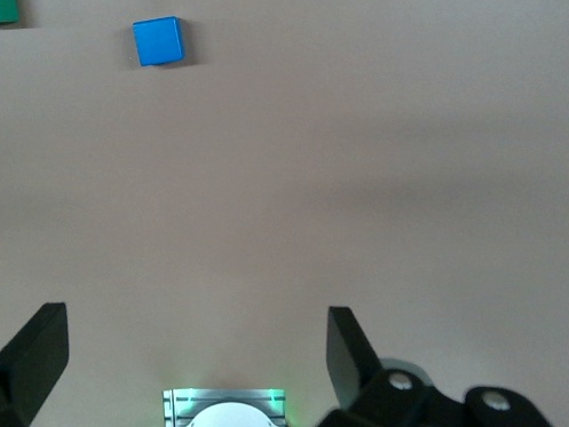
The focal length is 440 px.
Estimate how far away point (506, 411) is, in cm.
9.3
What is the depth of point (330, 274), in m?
0.646
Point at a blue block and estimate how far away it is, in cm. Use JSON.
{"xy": [158, 39], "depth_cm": 50.6}
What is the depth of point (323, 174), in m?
0.604
